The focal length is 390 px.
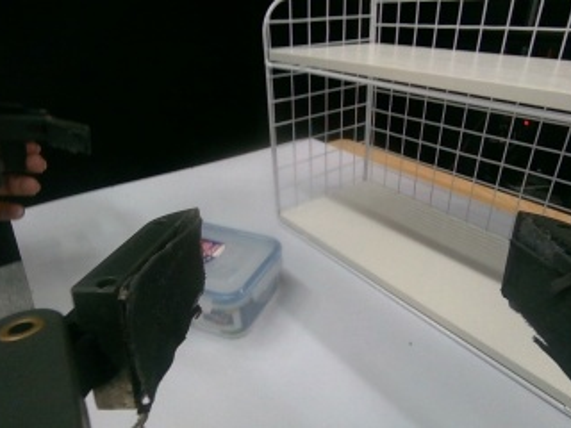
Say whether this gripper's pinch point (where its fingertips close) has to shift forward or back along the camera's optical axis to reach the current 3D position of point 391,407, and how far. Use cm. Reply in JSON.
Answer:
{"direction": "forward", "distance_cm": 14.7}

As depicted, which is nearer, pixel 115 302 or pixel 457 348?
pixel 115 302

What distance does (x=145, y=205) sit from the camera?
1.766ft

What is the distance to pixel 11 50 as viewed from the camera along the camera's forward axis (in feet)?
3.160

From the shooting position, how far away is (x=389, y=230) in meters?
0.428

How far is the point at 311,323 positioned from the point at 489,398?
0.145m

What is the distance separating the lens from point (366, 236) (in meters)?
0.421

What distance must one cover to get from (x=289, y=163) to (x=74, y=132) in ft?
1.196

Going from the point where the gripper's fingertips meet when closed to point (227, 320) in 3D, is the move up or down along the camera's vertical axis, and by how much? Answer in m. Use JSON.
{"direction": "down", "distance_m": 0.074}

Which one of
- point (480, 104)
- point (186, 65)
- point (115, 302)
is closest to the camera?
point (115, 302)

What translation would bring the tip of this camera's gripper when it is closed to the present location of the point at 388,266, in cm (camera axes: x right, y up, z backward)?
(8.3, -4.3, -26.2)

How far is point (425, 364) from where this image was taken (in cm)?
28.6

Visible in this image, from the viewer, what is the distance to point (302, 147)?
73.4 cm

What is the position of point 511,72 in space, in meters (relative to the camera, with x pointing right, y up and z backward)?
(0.166, 0.105, -0.272)

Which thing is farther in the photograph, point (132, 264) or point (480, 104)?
point (480, 104)

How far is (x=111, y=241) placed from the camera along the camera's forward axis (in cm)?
46.2

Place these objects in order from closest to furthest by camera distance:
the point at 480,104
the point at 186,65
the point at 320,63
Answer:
the point at 480,104, the point at 320,63, the point at 186,65

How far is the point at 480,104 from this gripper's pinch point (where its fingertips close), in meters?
0.194

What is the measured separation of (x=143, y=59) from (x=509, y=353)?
1.121 m

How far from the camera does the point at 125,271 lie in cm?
7.4

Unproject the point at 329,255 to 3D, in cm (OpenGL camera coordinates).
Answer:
(4.8, -4.5, -41.3)

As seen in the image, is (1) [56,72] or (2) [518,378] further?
(1) [56,72]

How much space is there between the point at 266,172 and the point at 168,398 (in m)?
0.407

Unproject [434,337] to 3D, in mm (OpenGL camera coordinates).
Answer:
(122, -102, -308)

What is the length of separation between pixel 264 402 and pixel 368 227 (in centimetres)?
23.0

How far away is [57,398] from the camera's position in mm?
53

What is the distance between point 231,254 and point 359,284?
128 millimetres
